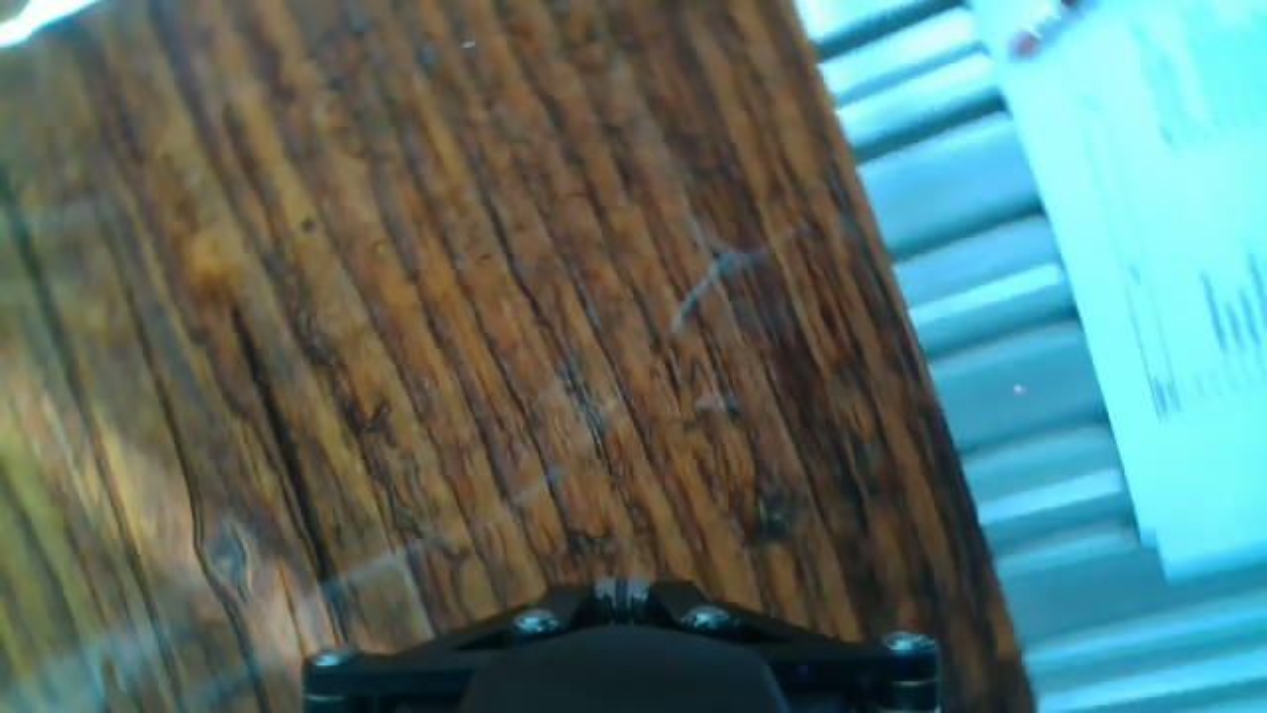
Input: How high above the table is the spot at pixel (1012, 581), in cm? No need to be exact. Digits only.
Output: 0
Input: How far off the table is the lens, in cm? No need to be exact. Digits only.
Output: 34
